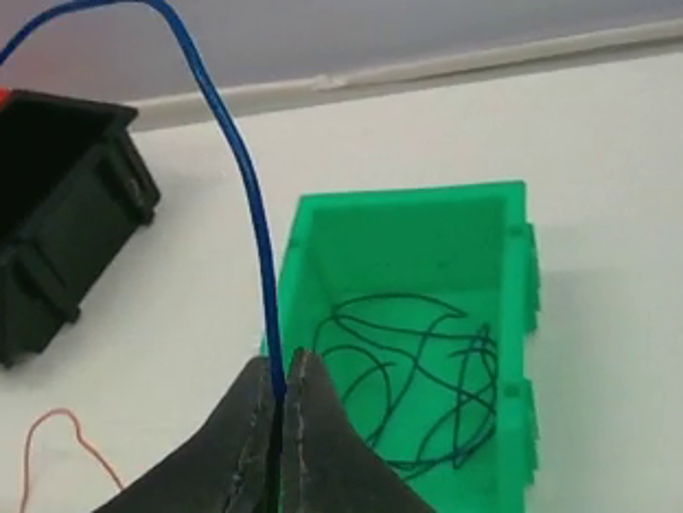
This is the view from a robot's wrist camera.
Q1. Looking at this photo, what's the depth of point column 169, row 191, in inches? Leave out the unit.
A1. 24.6

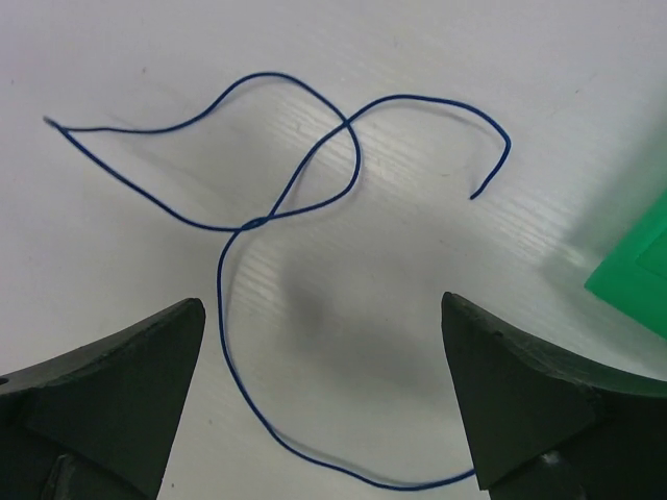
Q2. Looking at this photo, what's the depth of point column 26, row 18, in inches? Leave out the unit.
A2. 7.9

